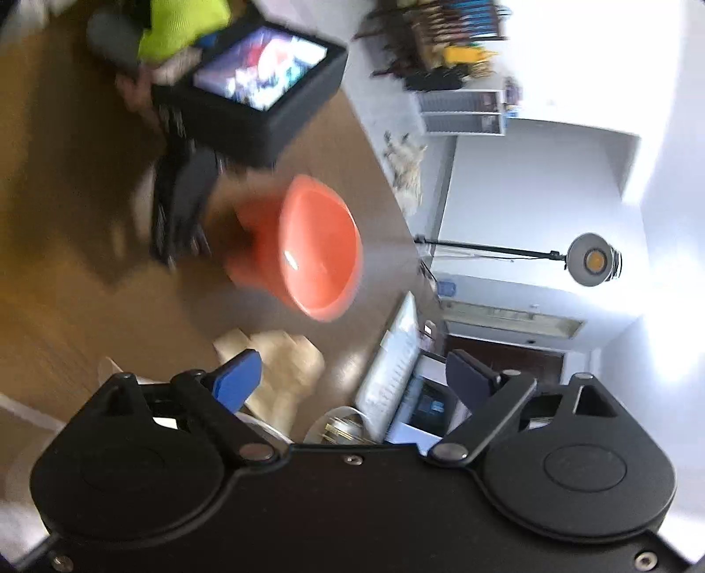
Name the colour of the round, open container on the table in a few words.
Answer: Bright orange-red
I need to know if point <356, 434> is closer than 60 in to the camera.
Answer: yep
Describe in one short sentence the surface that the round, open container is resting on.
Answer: It is resting on a brown tabletop that looks like wood.
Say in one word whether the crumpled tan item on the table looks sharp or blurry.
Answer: Blurry
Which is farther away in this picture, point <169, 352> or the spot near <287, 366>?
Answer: the spot near <287, 366>
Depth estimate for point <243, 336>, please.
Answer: around 15.2 in
